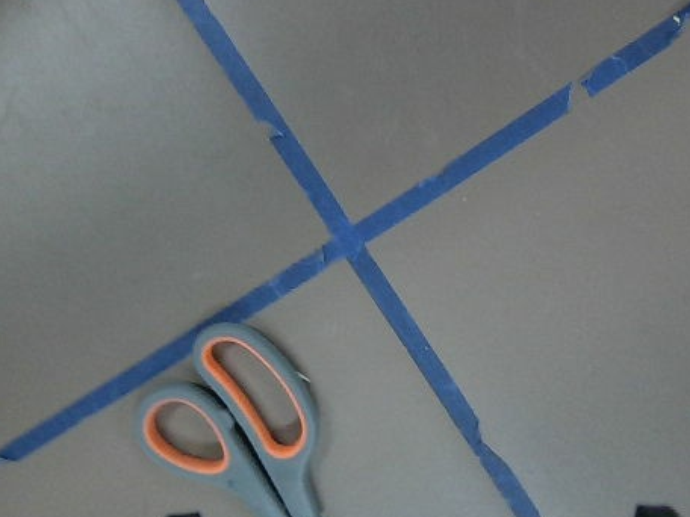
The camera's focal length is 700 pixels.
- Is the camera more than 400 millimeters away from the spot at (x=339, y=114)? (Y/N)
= N
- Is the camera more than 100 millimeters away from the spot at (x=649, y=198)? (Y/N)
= Y
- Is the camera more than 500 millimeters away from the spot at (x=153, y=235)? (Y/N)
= N
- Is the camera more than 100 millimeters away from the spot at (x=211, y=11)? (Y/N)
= Y
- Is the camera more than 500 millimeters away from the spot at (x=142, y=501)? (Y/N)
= N
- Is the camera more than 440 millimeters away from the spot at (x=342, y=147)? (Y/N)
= N
